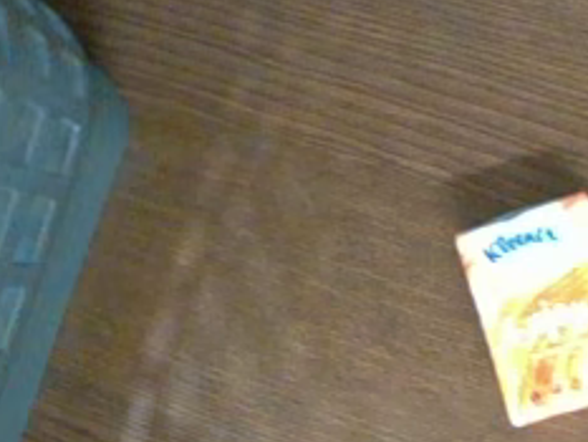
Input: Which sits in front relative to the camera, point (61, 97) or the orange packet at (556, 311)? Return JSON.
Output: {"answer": "orange packet at (556, 311)"}
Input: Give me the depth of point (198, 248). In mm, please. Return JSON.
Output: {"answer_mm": 377}
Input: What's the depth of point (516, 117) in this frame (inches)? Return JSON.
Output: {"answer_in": 12.9}
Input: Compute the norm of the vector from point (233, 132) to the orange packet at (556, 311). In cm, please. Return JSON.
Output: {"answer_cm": 16.8}
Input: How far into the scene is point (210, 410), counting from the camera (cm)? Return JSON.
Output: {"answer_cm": 36.3}
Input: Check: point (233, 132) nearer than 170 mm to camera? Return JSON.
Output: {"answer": false}
